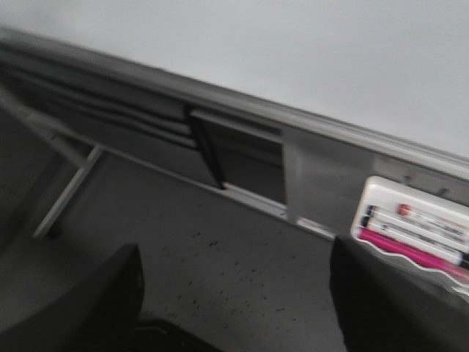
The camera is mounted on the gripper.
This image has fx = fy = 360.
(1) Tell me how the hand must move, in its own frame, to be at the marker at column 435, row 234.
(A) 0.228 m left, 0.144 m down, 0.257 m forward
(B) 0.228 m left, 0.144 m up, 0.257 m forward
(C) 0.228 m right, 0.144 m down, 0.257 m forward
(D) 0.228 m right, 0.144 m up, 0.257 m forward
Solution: (C) 0.228 m right, 0.144 m down, 0.257 m forward
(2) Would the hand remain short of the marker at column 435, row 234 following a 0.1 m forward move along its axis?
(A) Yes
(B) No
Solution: (A) Yes
